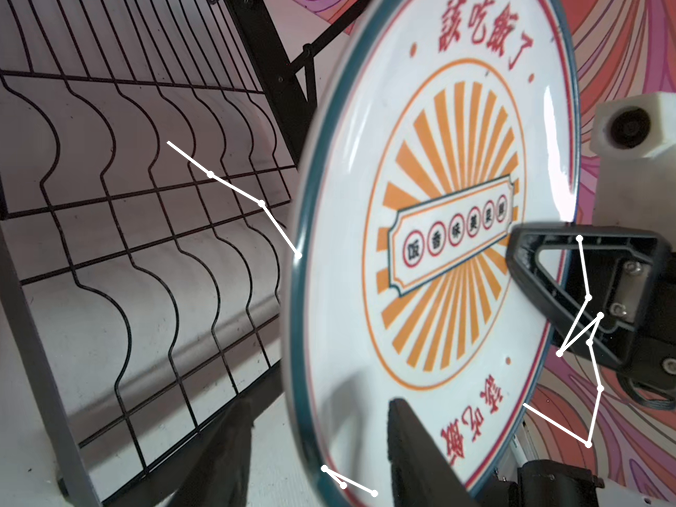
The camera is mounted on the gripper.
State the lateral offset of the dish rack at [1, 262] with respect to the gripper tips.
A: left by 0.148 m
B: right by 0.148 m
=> A
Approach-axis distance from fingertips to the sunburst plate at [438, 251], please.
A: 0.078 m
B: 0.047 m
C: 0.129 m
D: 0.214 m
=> B
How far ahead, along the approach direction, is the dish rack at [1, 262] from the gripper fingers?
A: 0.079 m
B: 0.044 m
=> A
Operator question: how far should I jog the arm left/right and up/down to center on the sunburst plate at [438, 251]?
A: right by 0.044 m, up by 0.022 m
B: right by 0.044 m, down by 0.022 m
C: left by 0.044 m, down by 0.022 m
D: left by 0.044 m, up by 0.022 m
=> A
